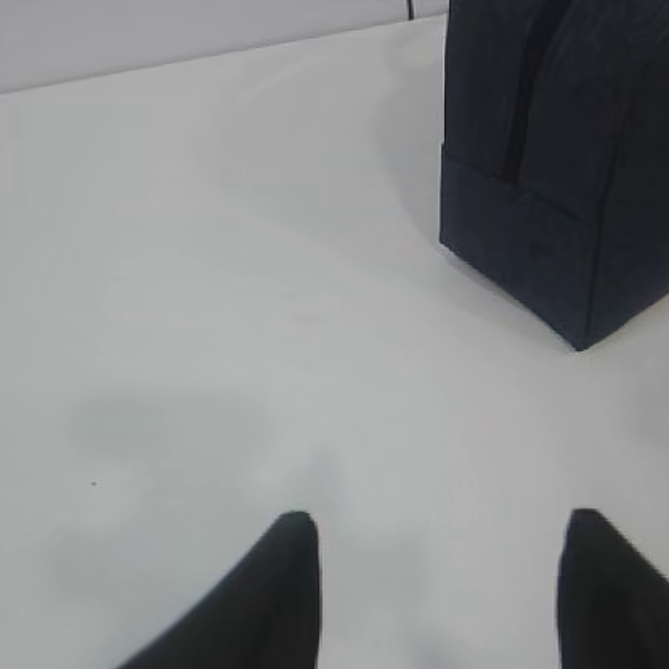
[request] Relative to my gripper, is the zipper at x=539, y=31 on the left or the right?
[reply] Right
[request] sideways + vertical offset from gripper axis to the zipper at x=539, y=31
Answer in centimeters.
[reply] 4.4 centimeters to the right, 8.1 centimeters up
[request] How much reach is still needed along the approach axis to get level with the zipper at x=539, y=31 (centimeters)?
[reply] 25.0 centimeters
